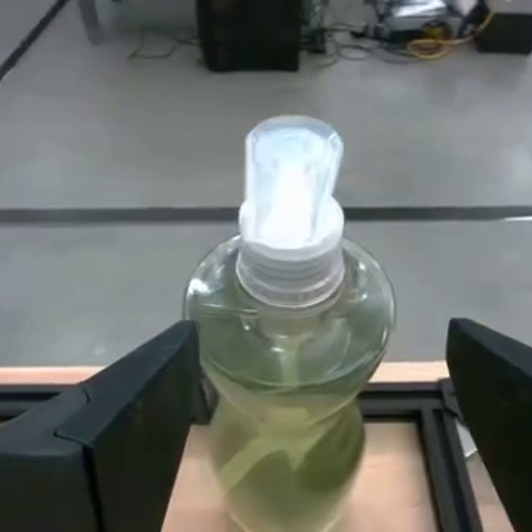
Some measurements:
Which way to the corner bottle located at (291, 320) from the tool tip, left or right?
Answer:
left
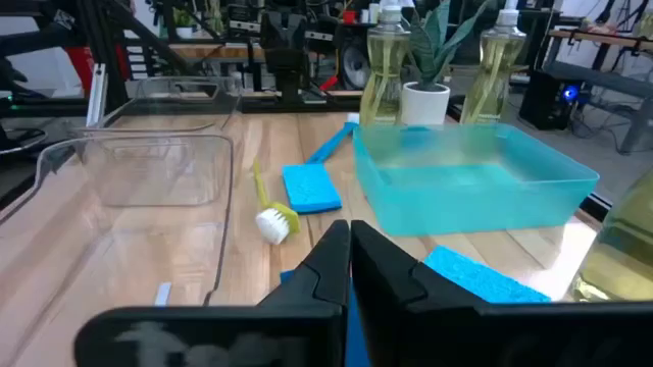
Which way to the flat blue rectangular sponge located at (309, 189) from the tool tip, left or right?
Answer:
left
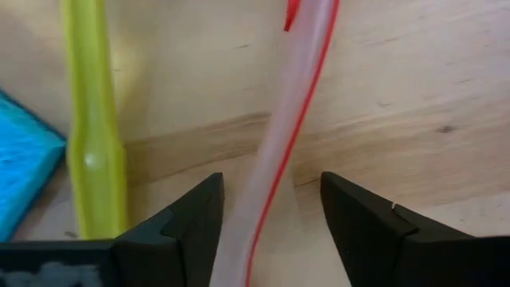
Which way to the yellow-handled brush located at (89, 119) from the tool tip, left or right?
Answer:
left
